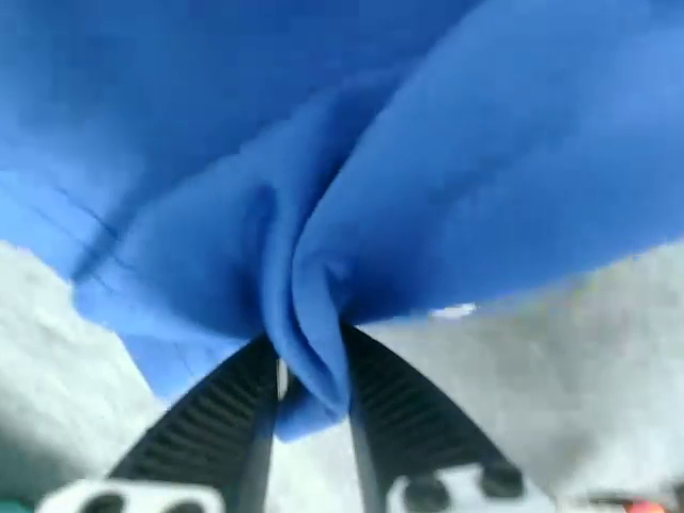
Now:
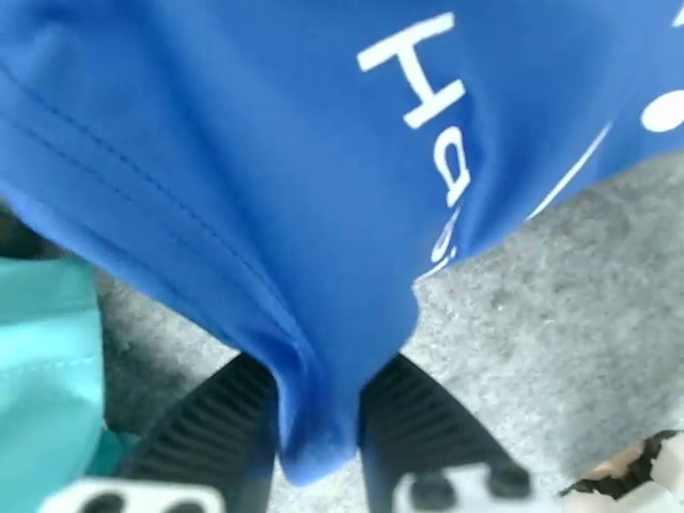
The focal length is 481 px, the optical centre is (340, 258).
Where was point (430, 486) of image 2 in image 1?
on the gripper
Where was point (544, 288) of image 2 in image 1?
hidden
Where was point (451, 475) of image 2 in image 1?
on the gripper
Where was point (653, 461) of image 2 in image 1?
out of view
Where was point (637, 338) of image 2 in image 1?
[511, 435]
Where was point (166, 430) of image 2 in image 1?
on the gripper
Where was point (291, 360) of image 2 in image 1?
hidden
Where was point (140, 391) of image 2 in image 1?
[27, 471]
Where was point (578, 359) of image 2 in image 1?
hidden
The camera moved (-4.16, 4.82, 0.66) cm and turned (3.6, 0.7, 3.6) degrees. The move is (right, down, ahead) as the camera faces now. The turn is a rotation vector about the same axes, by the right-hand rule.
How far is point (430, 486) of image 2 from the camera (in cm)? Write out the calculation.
In image 1: it moves with the camera, so can't triangulate
Estimated depth ≈ 7.5 cm
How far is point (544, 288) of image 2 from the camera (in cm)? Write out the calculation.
In image 1: hidden, so can't triangulate
Estimated depth ≈ 16.0 cm
